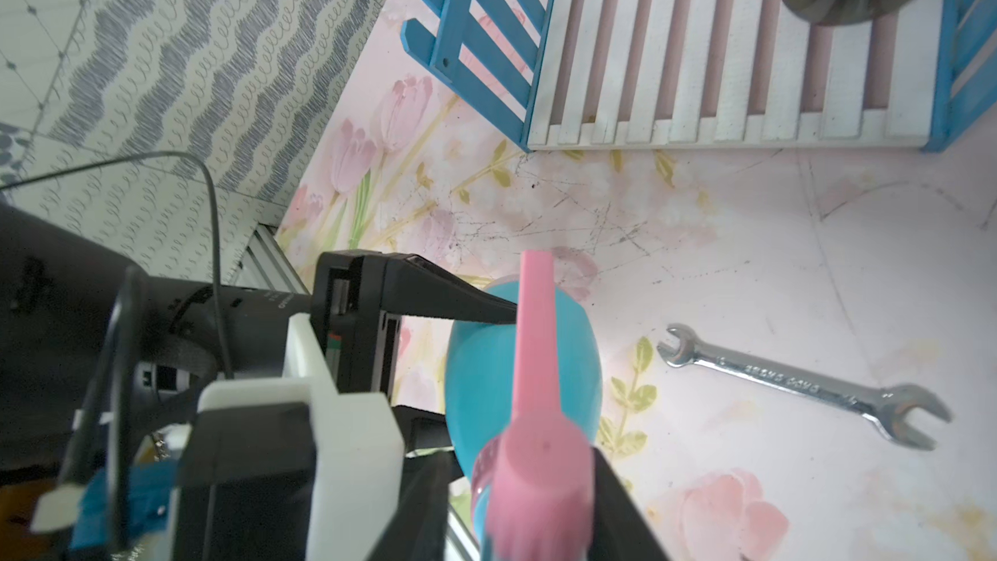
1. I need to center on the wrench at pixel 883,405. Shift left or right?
Easy: right.
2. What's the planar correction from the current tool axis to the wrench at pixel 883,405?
Shift 21.7 centimeters right and 8.7 centimeters down.
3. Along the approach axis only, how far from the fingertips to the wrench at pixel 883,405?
Still 10.3 centimeters.
